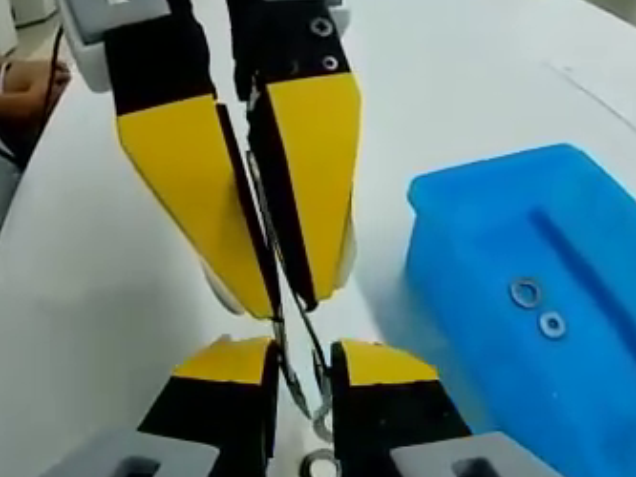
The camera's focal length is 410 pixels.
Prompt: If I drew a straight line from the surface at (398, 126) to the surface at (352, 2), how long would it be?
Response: 39.0 cm.

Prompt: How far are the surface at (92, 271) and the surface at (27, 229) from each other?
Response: 6.8 cm.

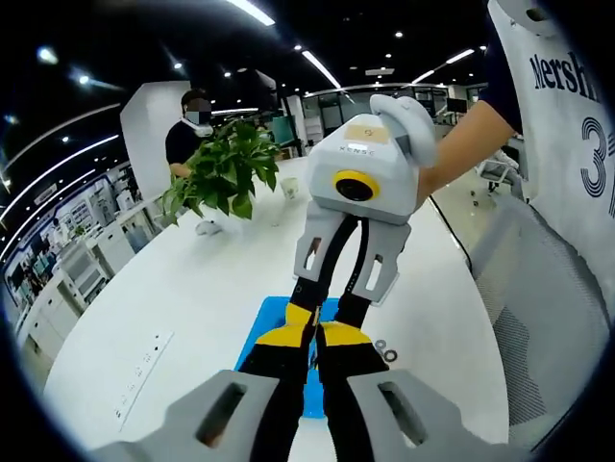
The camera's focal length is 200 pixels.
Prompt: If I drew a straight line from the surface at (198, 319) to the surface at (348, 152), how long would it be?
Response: 41.0 cm.

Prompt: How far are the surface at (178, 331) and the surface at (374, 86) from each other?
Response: 677.3 cm.

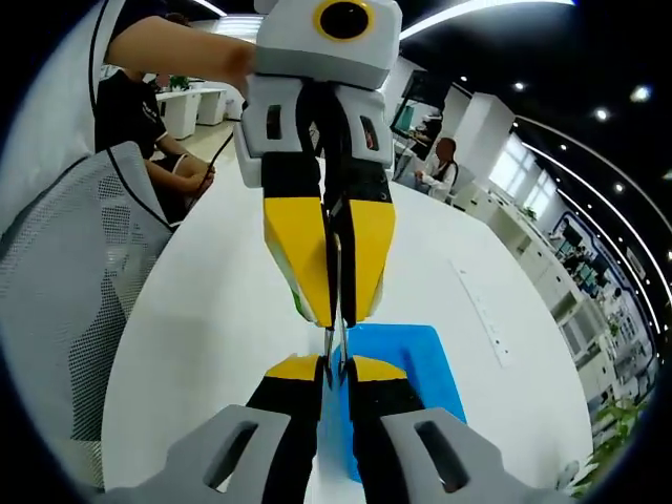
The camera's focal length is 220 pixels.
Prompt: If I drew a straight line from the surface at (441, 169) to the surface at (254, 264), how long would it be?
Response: 227.9 cm.

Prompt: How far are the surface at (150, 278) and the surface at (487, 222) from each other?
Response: 335.7 cm.

